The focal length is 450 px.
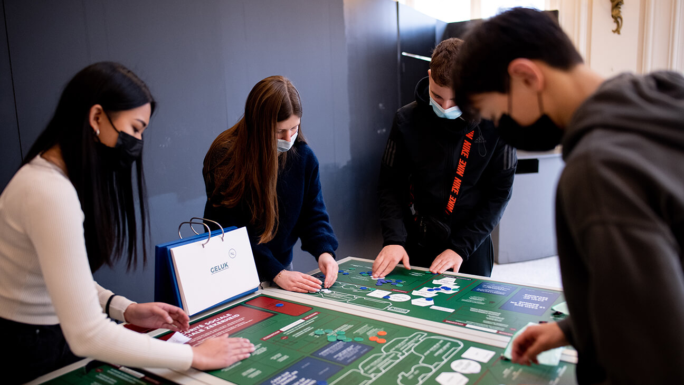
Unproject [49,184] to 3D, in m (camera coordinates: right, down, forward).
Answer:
(-0.60, -0.02, 0.92)

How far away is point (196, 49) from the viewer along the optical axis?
2.62m

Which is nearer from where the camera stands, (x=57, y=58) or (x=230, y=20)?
(x=57, y=58)

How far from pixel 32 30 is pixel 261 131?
1135 millimetres

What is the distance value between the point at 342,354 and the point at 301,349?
0.36ft

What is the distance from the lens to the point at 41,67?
1.97 meters

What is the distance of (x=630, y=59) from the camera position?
4.75m

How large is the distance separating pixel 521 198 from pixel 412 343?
3902mm

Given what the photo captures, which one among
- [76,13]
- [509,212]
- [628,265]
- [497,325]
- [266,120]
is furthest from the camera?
[509,212]

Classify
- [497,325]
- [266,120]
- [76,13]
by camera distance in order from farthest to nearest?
[76,13] > [266,120] > [497,325]

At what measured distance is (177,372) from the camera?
108cm

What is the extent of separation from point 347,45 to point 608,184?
3518 millimetres

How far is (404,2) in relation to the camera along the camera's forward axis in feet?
18.4

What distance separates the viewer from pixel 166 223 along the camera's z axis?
250cm

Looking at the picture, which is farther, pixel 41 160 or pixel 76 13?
pixel 76 13

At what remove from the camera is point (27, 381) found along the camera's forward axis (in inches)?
42.0

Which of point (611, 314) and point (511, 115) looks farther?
point (511, 115)

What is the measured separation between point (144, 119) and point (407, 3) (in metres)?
5.16

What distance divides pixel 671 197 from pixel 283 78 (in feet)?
4.89

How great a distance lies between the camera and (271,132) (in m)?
1.72

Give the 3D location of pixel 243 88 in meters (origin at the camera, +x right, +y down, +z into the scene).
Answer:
(-0.64, -0.67, 2.91)

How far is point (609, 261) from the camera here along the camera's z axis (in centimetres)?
56

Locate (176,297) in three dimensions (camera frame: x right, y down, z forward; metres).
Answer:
(-0.51, 0.32, 1.38)
